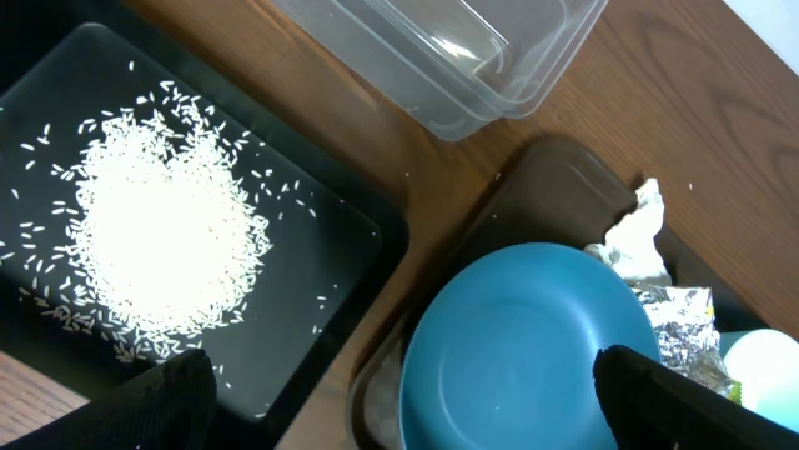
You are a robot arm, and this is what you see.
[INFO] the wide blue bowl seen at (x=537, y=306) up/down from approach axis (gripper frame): down by 12.8 cm
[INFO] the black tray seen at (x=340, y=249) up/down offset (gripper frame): down by 7.1 cm
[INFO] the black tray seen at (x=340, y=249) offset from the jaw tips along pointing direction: 18.3 cm
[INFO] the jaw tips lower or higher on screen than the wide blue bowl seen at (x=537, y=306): lower
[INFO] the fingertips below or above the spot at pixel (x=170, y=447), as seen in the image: above
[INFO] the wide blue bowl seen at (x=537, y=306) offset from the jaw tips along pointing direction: 19.1 cm
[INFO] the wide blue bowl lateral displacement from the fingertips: right by 10.8 cm
